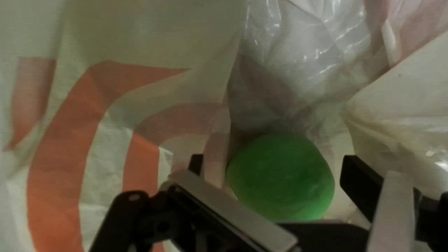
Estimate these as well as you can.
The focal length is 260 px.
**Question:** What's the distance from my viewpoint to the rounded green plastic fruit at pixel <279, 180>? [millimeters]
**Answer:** About 167mm

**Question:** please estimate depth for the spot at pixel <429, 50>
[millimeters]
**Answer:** About 176mm

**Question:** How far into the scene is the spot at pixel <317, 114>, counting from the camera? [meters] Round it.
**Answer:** About 0.21m

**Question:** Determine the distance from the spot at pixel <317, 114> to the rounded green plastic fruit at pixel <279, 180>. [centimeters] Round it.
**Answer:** About 7cm

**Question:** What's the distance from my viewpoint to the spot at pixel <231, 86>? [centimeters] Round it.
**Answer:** About 19cm

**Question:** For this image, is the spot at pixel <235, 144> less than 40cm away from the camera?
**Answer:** Yes

